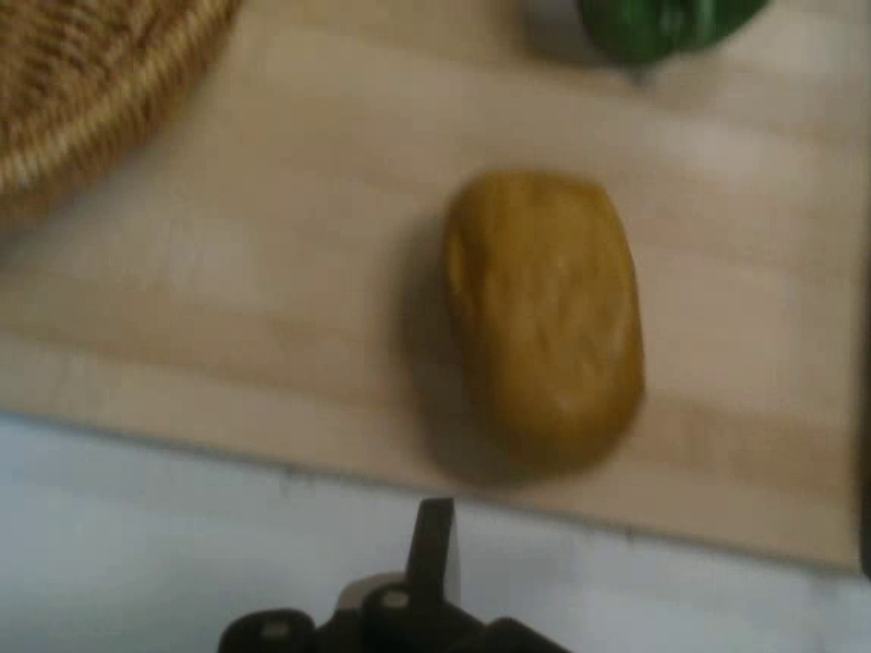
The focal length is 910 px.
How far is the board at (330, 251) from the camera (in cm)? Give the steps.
True size ≈ 27.9 cm
Edges: (35, 233), (867, 284)
Apparent size = √((867 − 35)² + (284 − 233)²) = 834 px
Depth = focal length × true size ÷ apparent size = 910 × 27.9 ÷ 834 = 30.4 cm
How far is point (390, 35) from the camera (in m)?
0.323
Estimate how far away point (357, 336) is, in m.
0.304
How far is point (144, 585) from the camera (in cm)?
28.9
